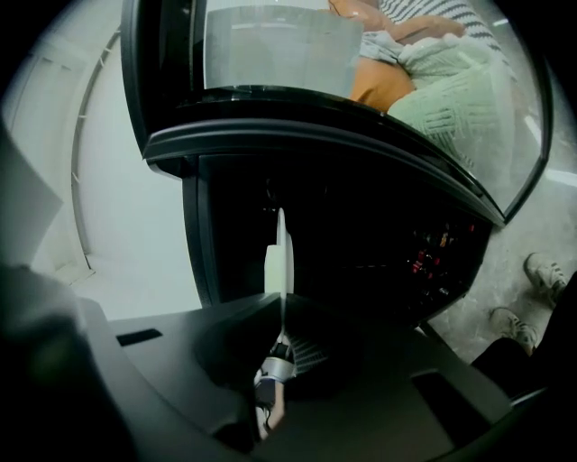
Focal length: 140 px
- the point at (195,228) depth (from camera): 5.7 inches
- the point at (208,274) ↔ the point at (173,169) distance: 5.4 inches
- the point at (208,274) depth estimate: 6.4 inches
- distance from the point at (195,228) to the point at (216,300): 4.4 inches
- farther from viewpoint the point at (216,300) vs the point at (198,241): the point at (216,300)
